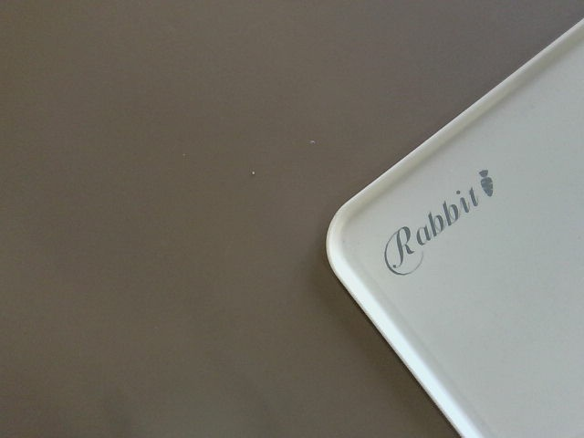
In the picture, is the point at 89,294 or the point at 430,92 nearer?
the point at 430,92

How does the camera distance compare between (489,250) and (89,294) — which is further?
(89,294)

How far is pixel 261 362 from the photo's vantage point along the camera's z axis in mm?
294

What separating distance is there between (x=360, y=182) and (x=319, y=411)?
16.1 centimetres

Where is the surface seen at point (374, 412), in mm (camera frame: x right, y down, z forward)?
(56, 133, 285)

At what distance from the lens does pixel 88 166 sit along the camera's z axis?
0.302 metres

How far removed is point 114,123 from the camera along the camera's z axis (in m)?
0.298

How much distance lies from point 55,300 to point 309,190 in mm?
206

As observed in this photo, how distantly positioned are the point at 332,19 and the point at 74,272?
0.254m

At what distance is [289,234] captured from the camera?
0.938ft

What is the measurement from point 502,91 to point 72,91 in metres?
0.291

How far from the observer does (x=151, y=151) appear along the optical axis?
11.68 inches

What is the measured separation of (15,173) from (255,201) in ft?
0.597

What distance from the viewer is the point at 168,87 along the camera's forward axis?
0.293m

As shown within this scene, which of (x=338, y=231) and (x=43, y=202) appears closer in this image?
(x=338, y=231)

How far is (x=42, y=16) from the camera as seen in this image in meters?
0.300

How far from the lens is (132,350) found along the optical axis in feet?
1.011

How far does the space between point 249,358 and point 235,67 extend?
0.659 ft

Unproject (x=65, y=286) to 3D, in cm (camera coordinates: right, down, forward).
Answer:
(-16.7, 5.1, 31.0)

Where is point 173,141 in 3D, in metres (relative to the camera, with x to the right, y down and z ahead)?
(-0.083, -0.053, 0.294)

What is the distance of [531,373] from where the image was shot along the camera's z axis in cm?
26.8
